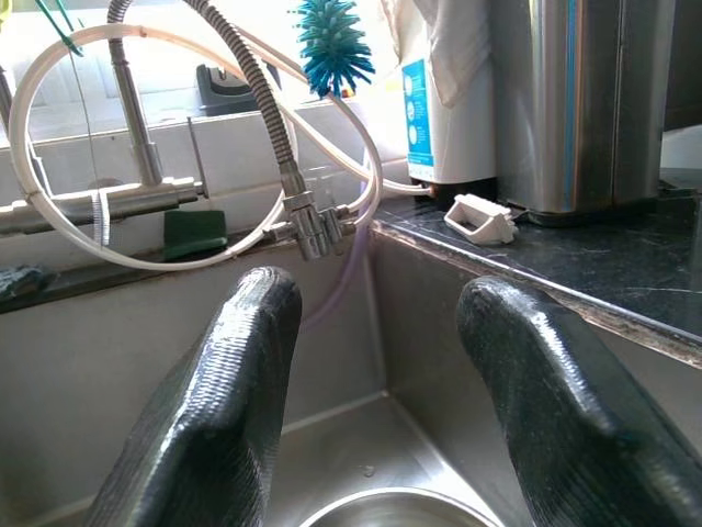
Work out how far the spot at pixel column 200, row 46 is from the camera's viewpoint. 385 mm
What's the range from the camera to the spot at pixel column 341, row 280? 498 mm
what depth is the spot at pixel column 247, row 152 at 468 mm
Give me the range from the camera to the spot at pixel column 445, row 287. 356 mm
